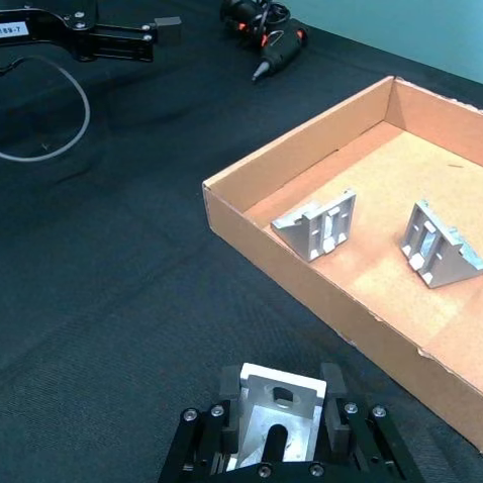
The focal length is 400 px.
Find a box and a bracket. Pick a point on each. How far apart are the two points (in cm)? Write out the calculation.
Box: at (481, 347), depth ≈ 21.0 cm
Bracket: at (439, 253), depth ≈ 21.5 cm
Offset across the image ≈ 5.4 cm
Depth offset = 21.5 − 21.0 = 0.5 cm
Straight-line distance = √(offset across the image² + depth offset²) = √(5.4² + 0.5²) = 5.4 cm
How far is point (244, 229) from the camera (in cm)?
23.5
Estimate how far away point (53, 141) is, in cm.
34.4
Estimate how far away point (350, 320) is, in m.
0.20
